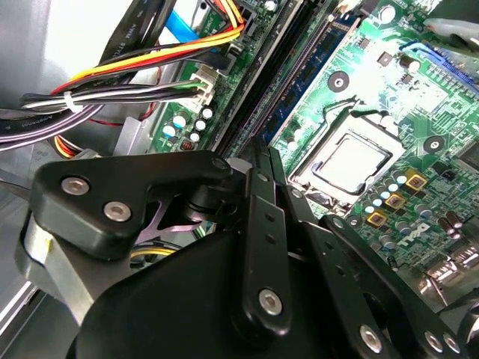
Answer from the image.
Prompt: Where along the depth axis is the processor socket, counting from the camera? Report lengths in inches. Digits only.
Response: 7.2

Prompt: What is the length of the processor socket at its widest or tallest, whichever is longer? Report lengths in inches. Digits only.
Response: 2.9

